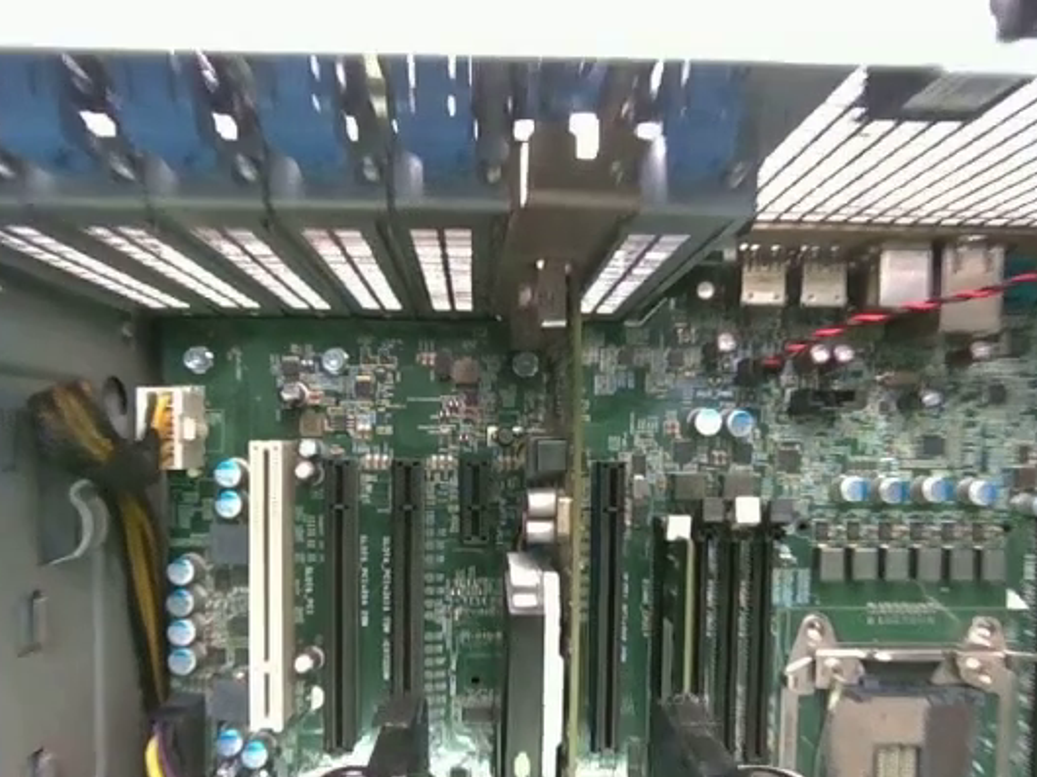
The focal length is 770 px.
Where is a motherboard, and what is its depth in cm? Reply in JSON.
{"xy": [779, 529], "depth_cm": 22.9}
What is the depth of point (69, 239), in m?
0.149
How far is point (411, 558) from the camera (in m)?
0.237
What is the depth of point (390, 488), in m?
0.237
